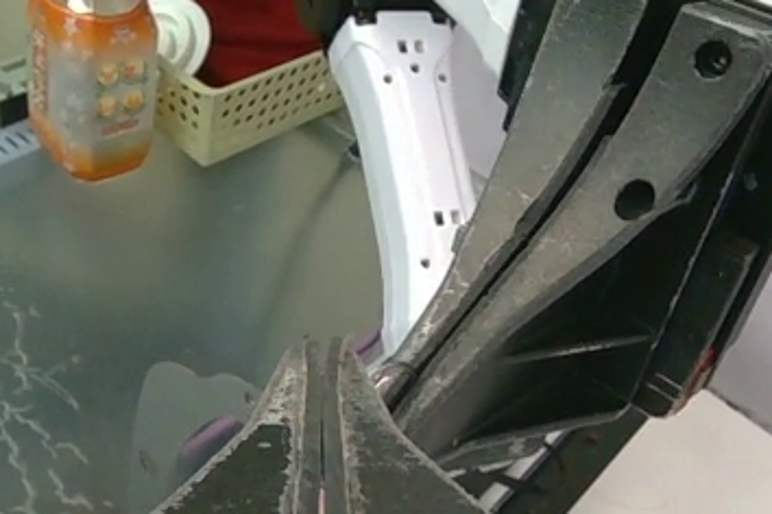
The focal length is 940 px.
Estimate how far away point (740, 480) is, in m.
0.658
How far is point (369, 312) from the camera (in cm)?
71.3
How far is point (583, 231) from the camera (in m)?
0.201
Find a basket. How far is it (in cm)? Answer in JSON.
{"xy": [219, 120], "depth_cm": 76.7}
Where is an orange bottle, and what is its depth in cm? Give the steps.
Pixel: (90, 14)
Endpoints: (31, 47), (155, 47)
Apparent span = 155 - 31 = 124 px
Real span ≈ 9.2 cm
Depth = focal length * real span / apparent span = 940 * 9.2 / 124 = 69.7 cm
